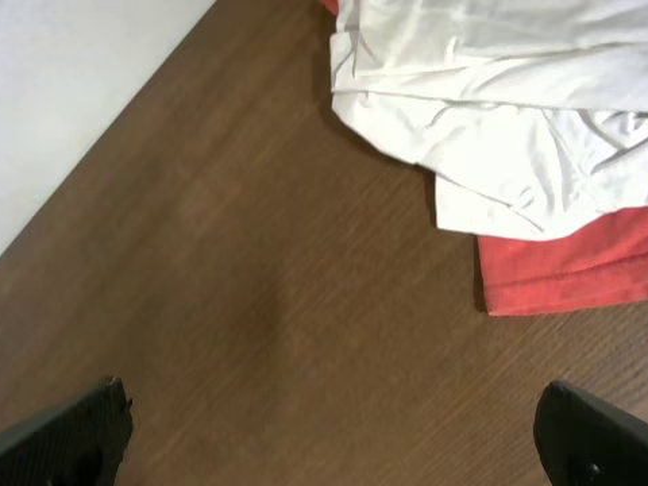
Q: Work out how far the point at x=232, y=316 is from the camera's viewpoint. Tell me briefly.
A: Roughly 30.9 cm.
Q: Work out how far the point at x=150, y=396 is from the camera's viewpoint. Tell me briefly.
A: Roughly 31.8 cm.
Q: Work out how far the point at x=104, y=409 is from the camera's viewpoint. Tell me briefly.
A: Roughly 8.6 cm.
Q: Work out how far the point at x=644, y=289 is from the camera's viewpoint. Tell me briefly.
A: Roughly 22.2 cm.
Q: Work out how far the point at x=442, y=451 is from the camera's viewpoint. Tell me briefly.
A: Roughly 24.5 cm.
Q: Work out how far the point at x=84, y=192 is from the camera's viewpoint. Tell me briefly.
A: Roughly 38.4 cm.
Q: Let me know the depth of the point at x=573, y=267. Answer in a sentence.
A: The point at x=573, y=267 sits about 23.7 cm away.
Q: Could you work out the distance between the point at x=150, y=396 and the point at x=84, y=192? Tell me briefly.
A: 18.8 cm
